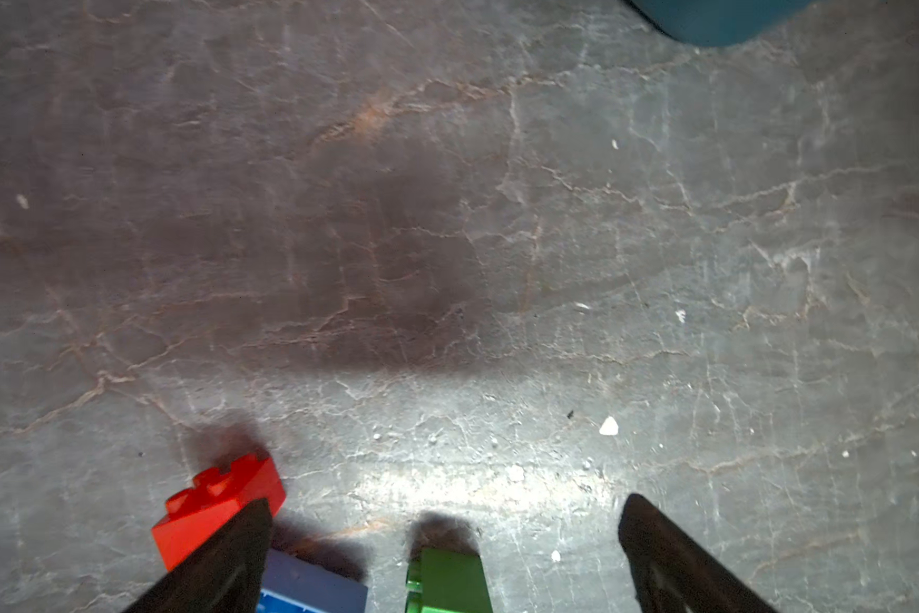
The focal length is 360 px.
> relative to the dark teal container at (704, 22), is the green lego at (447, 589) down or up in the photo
Down
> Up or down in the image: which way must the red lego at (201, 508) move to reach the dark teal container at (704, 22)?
Up
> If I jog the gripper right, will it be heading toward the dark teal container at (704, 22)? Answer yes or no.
Yes
